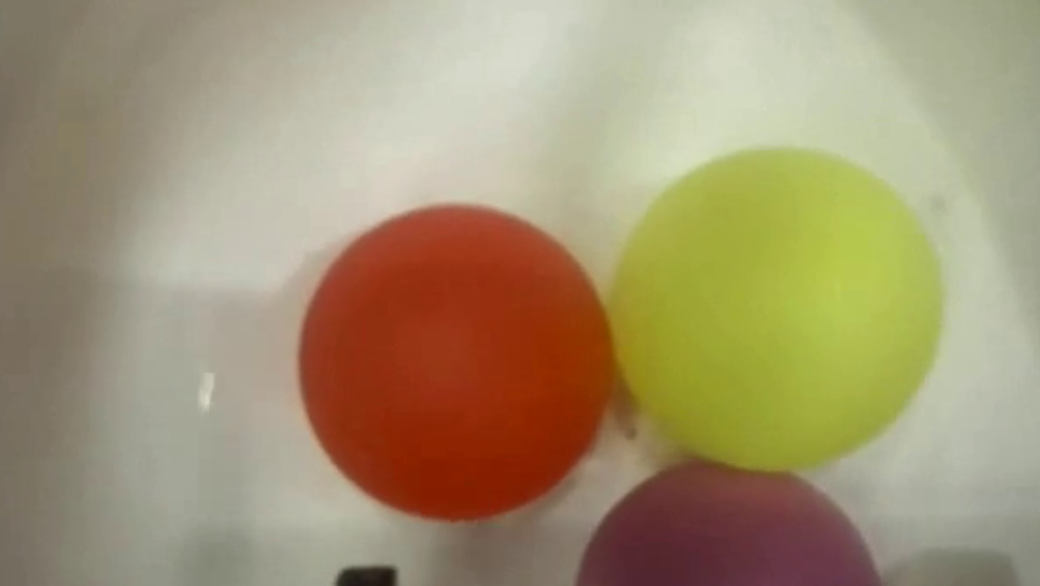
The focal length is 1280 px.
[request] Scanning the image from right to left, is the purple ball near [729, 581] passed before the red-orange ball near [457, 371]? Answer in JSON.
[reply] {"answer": "yes"}
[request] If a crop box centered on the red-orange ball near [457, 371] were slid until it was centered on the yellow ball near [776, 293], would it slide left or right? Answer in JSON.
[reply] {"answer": "right"}
